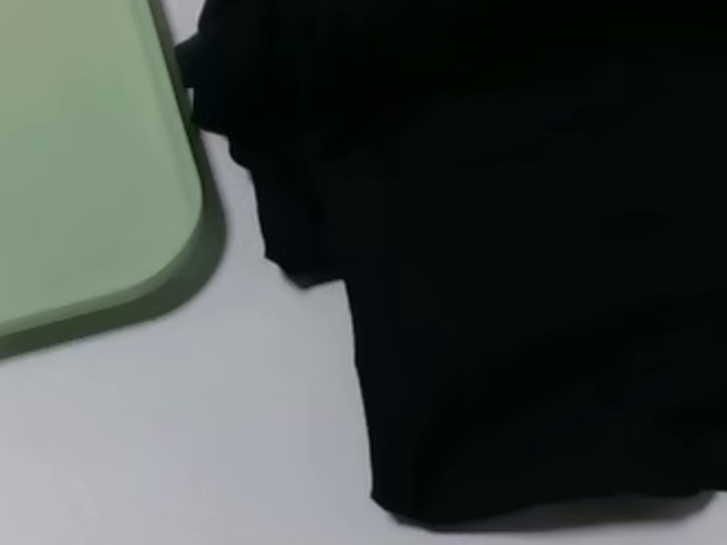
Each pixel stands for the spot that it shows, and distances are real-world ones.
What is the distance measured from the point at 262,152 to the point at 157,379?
8.4 centimetres

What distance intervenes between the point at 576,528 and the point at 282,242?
0.124 metres

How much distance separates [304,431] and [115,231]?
0.092 meters

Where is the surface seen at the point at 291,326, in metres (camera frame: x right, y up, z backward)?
(-0.022, -0.017, -0.409)

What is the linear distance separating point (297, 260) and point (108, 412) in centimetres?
7.5

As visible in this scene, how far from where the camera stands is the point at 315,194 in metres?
0.424

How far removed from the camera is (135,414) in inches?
15.54

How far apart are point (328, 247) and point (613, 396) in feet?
0.318

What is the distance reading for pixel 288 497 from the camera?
0.380 meters

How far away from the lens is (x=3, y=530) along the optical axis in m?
0.376

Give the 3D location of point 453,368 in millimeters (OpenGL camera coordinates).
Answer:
(26, -28, -389)

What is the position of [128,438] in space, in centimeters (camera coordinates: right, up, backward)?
(-6.9, -4.9, -39.1)

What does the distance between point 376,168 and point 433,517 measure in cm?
11.5

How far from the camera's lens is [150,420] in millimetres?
393

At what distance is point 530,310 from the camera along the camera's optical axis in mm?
399

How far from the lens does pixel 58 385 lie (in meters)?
0.400

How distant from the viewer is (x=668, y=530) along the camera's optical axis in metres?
0.374

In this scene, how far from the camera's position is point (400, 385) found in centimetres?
38.7
